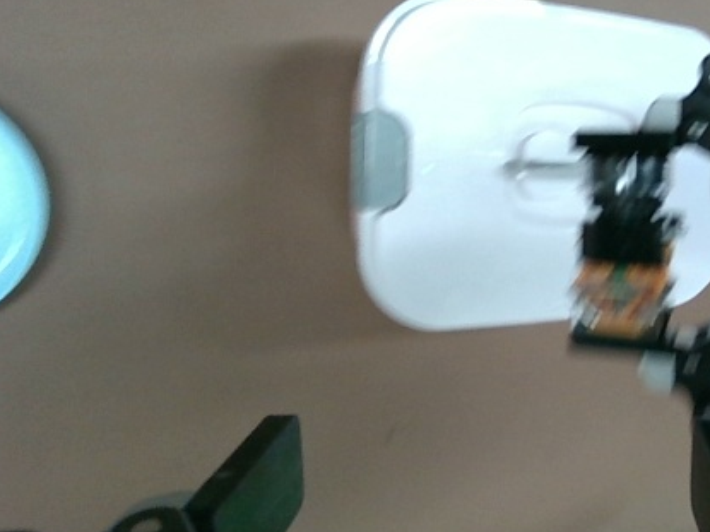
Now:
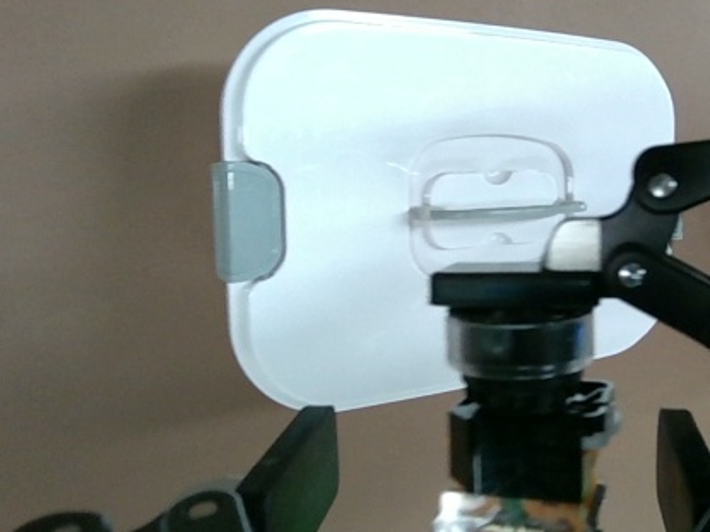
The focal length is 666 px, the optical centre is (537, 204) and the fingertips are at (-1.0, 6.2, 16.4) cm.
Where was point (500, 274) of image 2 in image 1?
[613, 135]
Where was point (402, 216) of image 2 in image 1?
[500, 167]
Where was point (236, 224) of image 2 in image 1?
[372, 161]
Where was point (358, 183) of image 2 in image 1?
[468, 136]
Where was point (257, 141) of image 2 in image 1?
[392, 95]
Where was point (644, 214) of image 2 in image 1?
[706, 96]
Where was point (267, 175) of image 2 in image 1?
[400, 122]
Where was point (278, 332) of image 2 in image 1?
[401, 256]
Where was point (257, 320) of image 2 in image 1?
[383, 245]
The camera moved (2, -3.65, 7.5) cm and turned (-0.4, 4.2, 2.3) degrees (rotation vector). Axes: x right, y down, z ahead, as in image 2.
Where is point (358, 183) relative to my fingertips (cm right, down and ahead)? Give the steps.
Match in image 1: (468, 136)
Lens distortion: small
With the camera's turn undone = (468, 136) rotated by (0.4, -4.2, -2.3) degrees = (415, 134)
Disparity in x = 415 − 358 = 57 px
Pixels from centre = 415 − 537 = -122 px
Depth = (focal length × move right − pixels from centre × move ahead) / disparity = (666 × 2 − (-122) × 7.5) / 57 = (1332 − (-915)) / 57 = 2247 / 57 = 39.4 cm
Right of the camera = (x − centre x) × depth / focal length = (358 − 537) × 39.4 / 666 = -10.6 cm
Down from the camera = (y − centre y) × depth / focal length = (183 − 204) × 39.4 / 666 = -1.2 cm
Offset = (right, down, depth) − fingertips = (-10.6, -1.2, 39.4) − (-1.0, 6.2, 16.4) = (-9.6, -7.4, 23.0) cm
Would the fingertips close on that exact spot? no
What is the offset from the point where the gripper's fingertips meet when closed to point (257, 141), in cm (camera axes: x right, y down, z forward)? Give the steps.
Match in image 1: (392, 95)
Lens distortion: small
With the camera's turn undone = (392, 95) rotated by (0.4, -4.2, -2.3) degrees = (335, 95)
Disparity in x = 335 − 257 = 78 px
Pixels from centre = 335 − 537 = -202 px
Depth = (focal length × move right − pixels from centre × move ahead) / disparity = (666 × 2 − (-202) × 7.5) / 78 = (1332 − (-1515)) / 78 = 2847 / 78 = 36.5 cm
Right of the camera ≈ -15.5 cm
Down from the camera ≈ -3.5 cm
Offset = (right, down, depth) − fingertips = (-15.5, -3.5, 36.5) − (-1.0, 6.2, 16.4) = (-14.5, -9.7, 20.1) cm
Would the fingertips close on that exact spot? no
